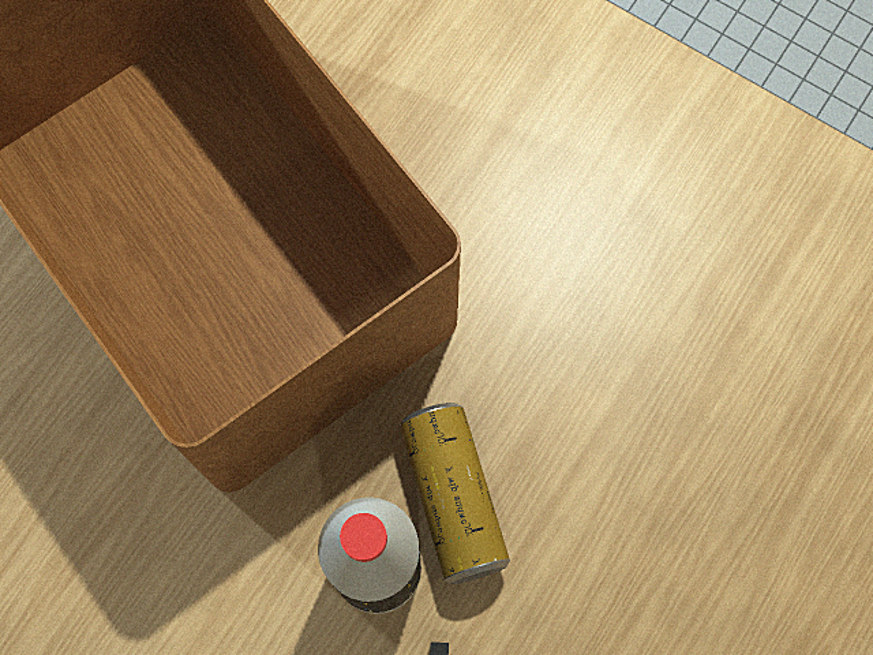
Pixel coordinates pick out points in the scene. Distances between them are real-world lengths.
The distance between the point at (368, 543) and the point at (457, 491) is 16.5 centimetres.
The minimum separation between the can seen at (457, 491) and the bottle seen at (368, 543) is 1.3 centimetres.
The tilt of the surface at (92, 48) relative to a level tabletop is 90°.
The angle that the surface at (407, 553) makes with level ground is 61°.
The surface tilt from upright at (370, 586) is 29°.
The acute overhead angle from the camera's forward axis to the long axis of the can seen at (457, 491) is 16°.
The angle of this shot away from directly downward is 17°.
